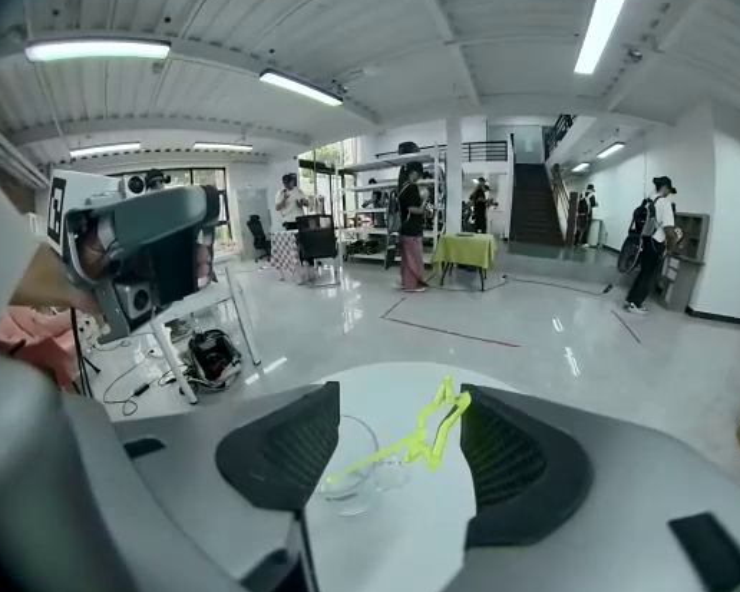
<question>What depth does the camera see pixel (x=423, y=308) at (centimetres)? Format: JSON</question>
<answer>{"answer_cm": 231}</answer>
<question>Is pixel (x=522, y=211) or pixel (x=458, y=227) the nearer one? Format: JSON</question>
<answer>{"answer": "pixel (x=458, y=227)"}</answer>
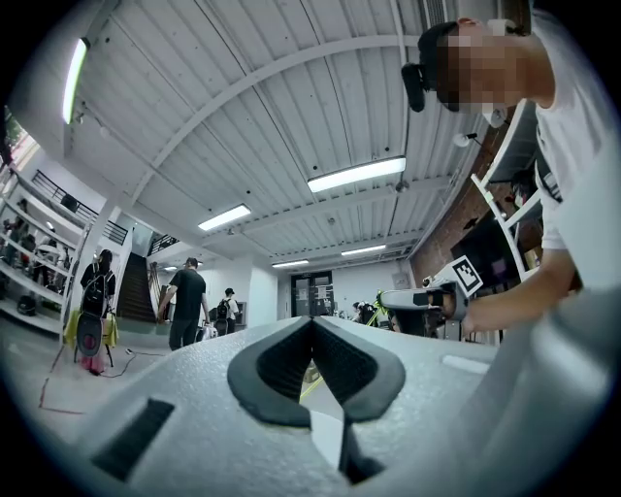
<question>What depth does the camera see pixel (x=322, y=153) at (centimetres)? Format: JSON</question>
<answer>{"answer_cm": 180}</answer>
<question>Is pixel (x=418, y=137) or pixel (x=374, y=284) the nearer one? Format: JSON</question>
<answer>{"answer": "pixel (x=418, y=137)"}</answer>
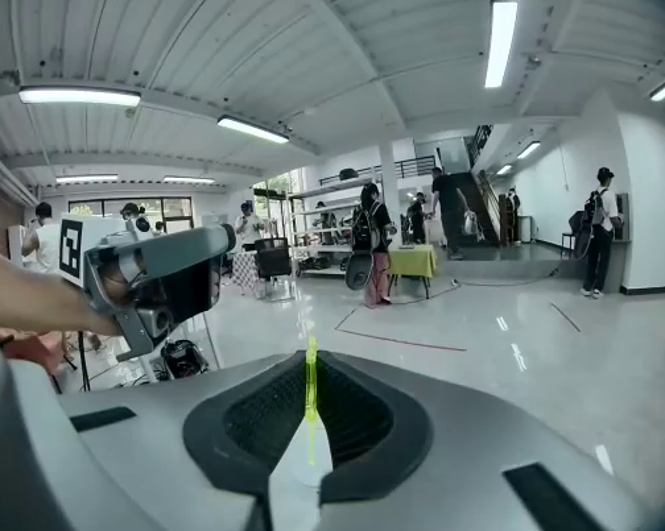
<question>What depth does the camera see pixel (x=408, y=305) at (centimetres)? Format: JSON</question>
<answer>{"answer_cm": 260}</answer>
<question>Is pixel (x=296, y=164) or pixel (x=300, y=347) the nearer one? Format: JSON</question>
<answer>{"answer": "pixel (x=300, y=347)"}</answer>
